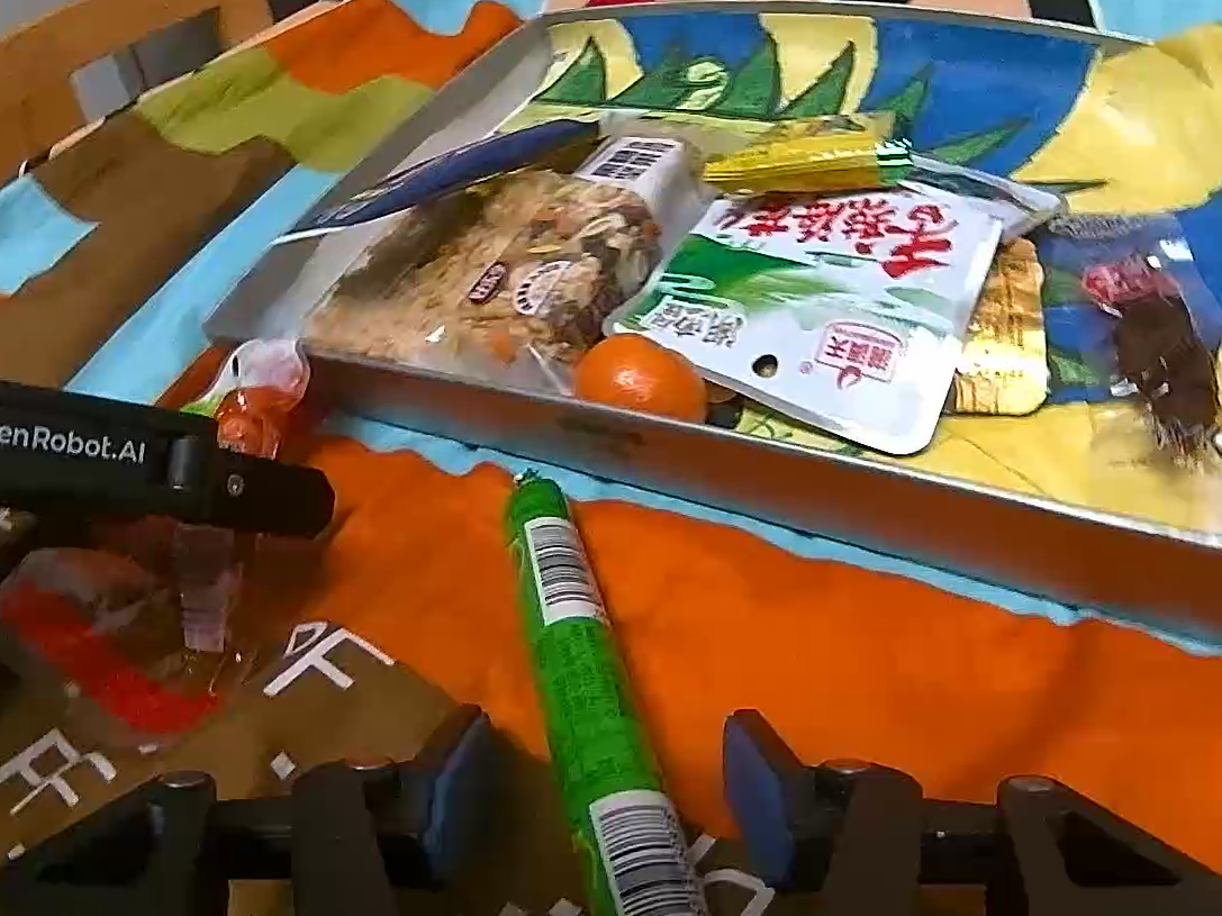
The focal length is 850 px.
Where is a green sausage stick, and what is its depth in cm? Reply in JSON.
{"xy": [593, 713], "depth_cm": 14.6}
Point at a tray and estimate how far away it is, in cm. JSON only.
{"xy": [935, 533], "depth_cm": 16.4}
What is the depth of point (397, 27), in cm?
43.7
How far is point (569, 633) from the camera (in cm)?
16.8
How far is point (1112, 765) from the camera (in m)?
0.126
